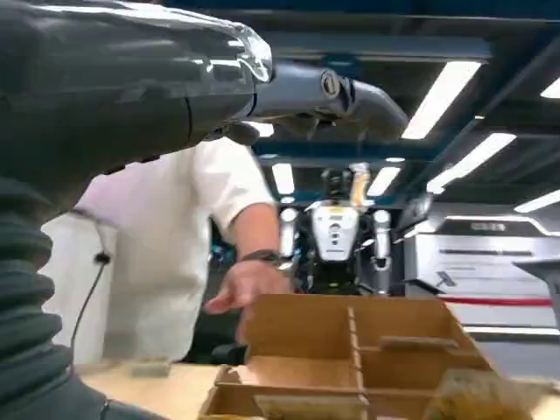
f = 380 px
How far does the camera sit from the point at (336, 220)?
Roughly 2.226m from the viewpoint.

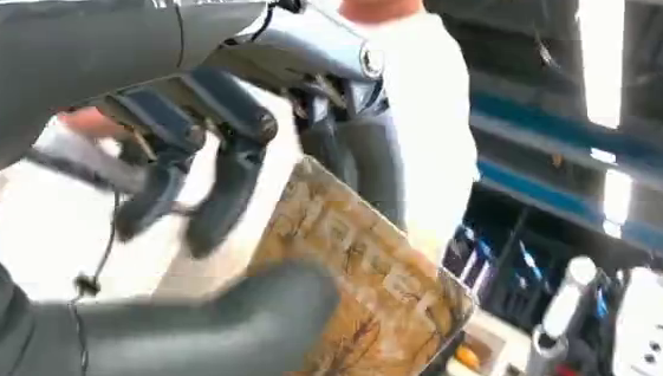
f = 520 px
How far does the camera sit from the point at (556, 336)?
Roughly 1.758m from the viewpoint.

